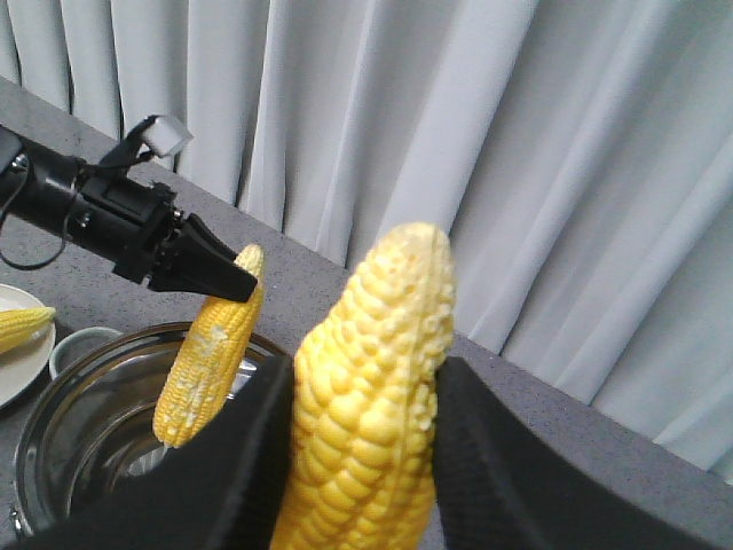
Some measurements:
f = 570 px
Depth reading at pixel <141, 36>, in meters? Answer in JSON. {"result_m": 0.814}
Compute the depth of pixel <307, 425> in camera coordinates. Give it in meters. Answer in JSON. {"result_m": 0.087}
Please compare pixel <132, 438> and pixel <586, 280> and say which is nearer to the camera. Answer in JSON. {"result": "pixel <132, 438>"}
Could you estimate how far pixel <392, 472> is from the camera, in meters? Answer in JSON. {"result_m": 0.075}
